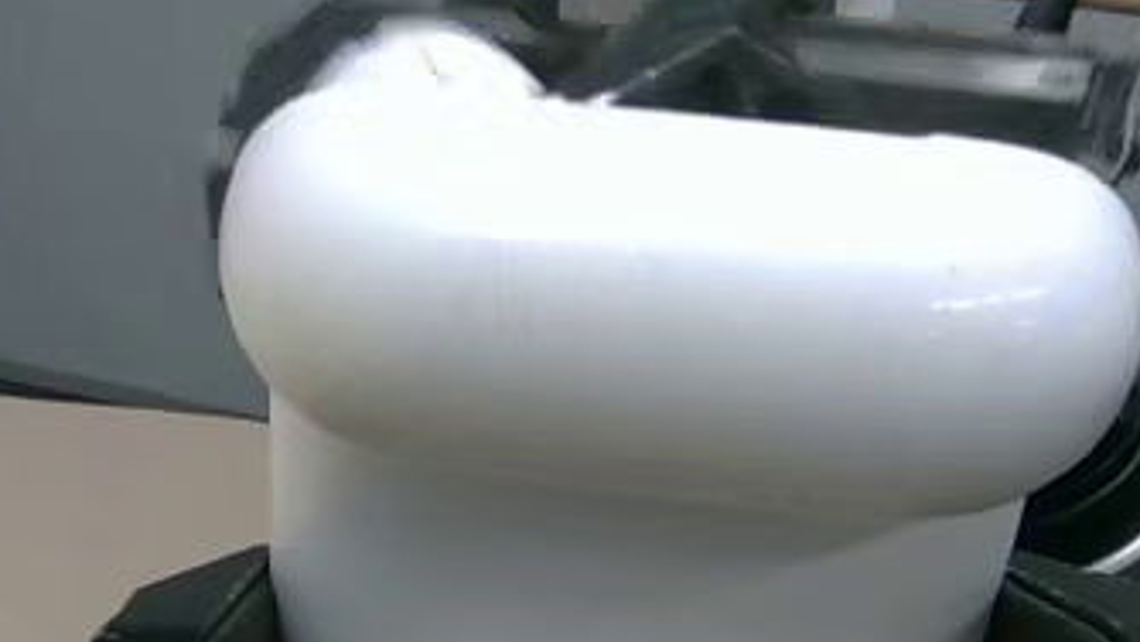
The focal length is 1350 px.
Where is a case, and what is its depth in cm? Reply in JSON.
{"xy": [684, 445], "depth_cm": 7.4}
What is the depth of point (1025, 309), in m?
0.070
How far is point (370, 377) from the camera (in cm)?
7.4
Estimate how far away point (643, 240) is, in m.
0.070
